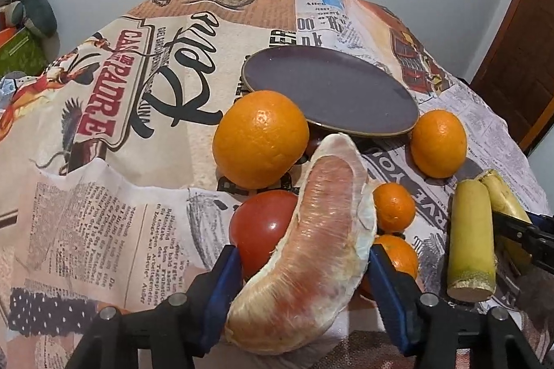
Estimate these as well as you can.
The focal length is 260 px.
Query: Picture a shutter sliding down over the image from the top. Which gets covered first: the plastic-wrapped pomelo wedge or the red tomato located at (259,223)?
Result: the red tomato
Query: Scanning this photo from top to bottom, which do you reach first, the larger orange located at (261,136) or the plastic-wrapped pomelo wedge?
Result: the larger orange
